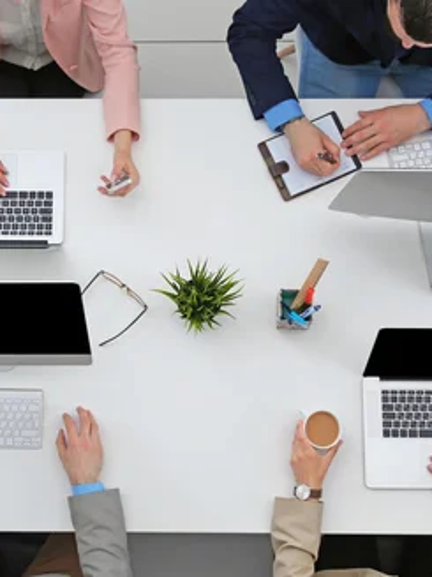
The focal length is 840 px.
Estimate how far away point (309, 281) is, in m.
1.562
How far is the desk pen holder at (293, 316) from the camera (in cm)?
165.8
